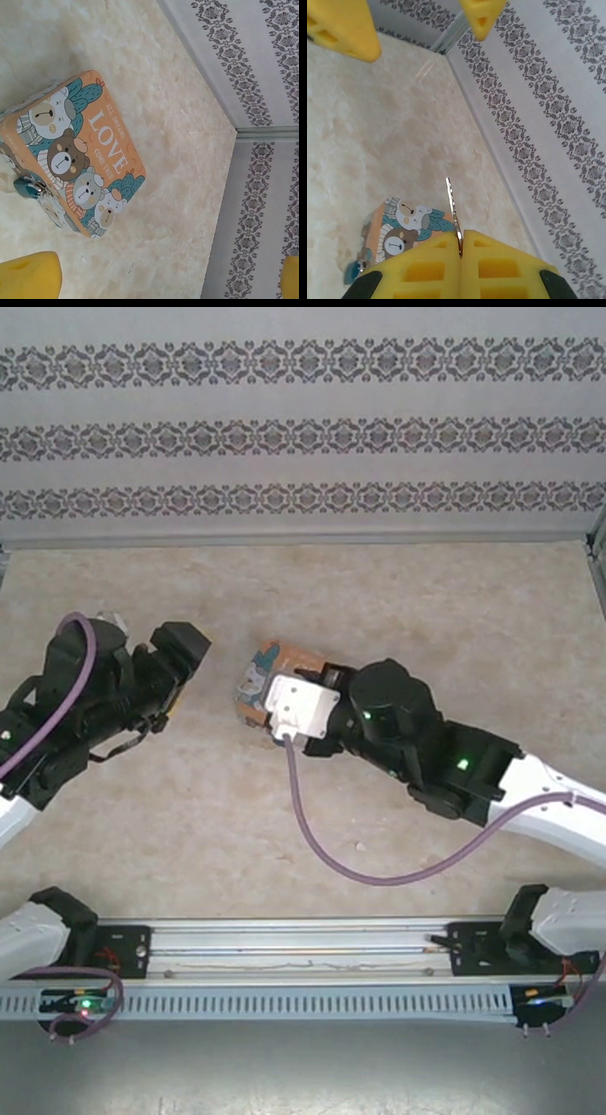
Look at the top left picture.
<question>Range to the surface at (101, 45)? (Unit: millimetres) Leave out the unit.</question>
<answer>452</answer>
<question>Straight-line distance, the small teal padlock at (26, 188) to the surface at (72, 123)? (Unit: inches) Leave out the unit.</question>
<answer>3.7</answer>
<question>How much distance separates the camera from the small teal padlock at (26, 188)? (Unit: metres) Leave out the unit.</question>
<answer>0.333</answer>
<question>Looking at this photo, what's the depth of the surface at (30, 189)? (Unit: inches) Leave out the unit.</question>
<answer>13.0</answer>
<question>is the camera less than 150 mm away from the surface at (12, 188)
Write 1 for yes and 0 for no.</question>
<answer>0</answer>
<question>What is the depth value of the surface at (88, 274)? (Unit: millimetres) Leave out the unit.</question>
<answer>431</answer>
